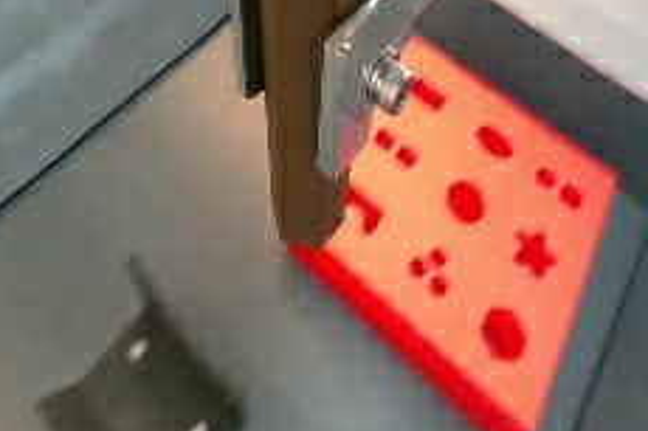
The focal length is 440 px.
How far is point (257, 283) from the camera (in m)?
0.42
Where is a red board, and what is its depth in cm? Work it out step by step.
Location: (469, 238)
Opposite edges: (395, 344), (548, 128)
Size in the image = sqrt((548 - 395)^2 + (344 - 128)^2) = 265 px
Physical size ≈ 23.7 cm
Depth = focal length * physical size / size in the image = 440 * 23.7 / 265 = 39.4 cm
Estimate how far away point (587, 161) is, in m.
0.43
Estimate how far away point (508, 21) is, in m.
0.48
